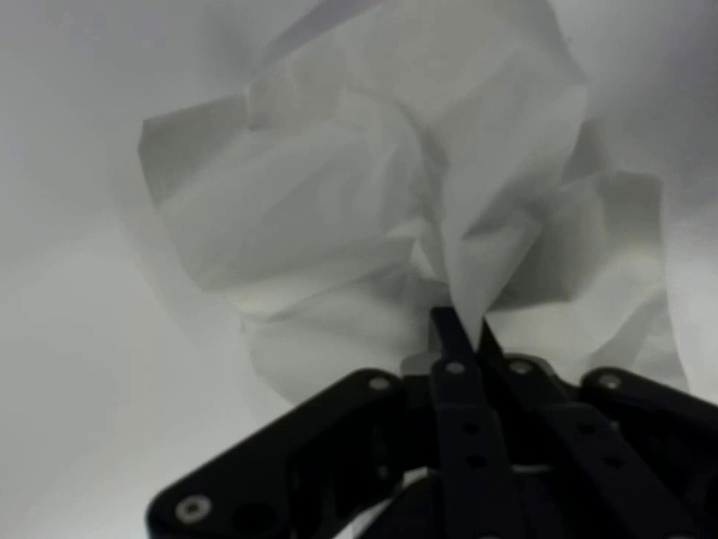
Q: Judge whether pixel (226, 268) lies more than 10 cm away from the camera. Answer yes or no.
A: yes
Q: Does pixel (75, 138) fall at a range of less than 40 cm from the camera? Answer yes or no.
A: yes
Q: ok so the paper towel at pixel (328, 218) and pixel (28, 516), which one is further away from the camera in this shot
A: pixel (28, 516)
